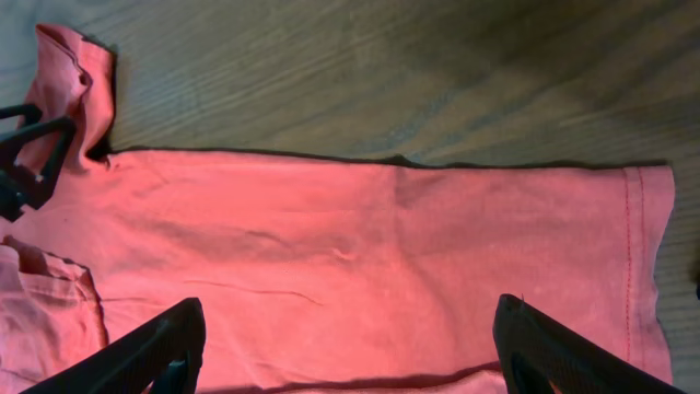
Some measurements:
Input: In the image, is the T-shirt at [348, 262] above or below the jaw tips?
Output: above
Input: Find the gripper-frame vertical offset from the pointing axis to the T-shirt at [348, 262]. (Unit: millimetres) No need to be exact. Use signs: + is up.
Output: -74
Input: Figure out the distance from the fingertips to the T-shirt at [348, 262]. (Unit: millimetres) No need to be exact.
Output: 153
